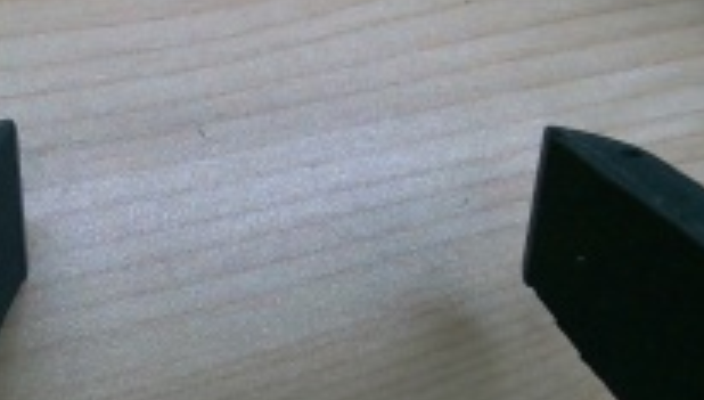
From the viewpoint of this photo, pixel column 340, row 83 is 5 inches away.
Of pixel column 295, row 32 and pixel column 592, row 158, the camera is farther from pixel column 295, row 32.
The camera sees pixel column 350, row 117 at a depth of 5 inches.
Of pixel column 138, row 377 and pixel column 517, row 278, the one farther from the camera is pixel column 517, row 278.
